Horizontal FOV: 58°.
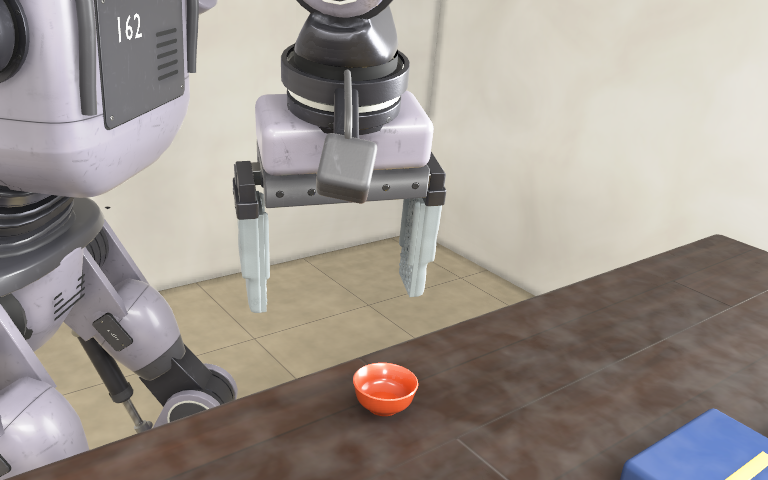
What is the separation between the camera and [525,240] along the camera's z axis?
263.1cm

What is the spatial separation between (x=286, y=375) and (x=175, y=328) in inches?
35.05

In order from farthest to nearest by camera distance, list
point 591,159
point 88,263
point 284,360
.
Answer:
1. point 591,159
2. point 284,360
3. point 88,263

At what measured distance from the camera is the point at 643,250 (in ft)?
7.34

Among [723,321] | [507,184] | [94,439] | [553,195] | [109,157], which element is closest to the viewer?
[109,157]

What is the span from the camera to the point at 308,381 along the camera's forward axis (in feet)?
2.38

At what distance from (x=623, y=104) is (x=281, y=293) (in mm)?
1317

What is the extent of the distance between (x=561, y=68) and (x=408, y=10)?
0.67m

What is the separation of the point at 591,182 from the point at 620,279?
1.40m

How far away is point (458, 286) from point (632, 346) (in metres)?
1.82

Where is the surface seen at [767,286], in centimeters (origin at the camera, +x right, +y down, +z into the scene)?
(56.8, 6.9, 103.4)

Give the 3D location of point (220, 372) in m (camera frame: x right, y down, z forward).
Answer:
(-0.294, 0.238, 1.256)

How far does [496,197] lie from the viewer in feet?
8.89

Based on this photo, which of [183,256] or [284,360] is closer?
[284,360]

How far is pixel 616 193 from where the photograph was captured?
2.28 meters

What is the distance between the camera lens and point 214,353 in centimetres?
211.9

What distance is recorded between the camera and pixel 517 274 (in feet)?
8.85

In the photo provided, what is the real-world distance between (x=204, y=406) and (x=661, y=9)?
1701 millimetres

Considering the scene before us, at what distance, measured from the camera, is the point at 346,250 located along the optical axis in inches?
113.94

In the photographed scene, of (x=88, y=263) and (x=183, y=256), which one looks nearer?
(x=88, y=263)

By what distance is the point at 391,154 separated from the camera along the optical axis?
0.39 m

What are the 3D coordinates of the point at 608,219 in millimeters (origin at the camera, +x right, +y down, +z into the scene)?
(746, -68, 2320)

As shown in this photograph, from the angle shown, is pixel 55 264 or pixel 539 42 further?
pixel 539 42
